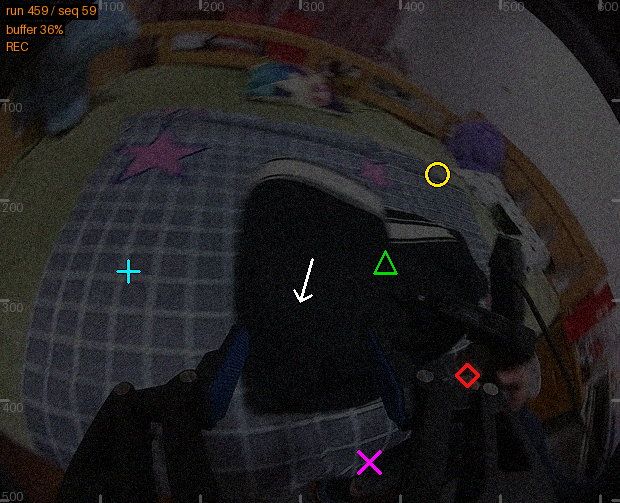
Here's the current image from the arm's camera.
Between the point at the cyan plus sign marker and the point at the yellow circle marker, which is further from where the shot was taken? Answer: point at the yellow circle marker
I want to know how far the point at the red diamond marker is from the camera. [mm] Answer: 196
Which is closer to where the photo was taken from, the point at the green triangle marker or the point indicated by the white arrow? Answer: point indicated by the white arrow
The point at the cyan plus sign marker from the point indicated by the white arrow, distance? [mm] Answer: 199
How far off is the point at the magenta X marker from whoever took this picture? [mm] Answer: 205
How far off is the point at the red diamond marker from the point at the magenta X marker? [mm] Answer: 151
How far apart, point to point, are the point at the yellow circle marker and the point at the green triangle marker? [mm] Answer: 758
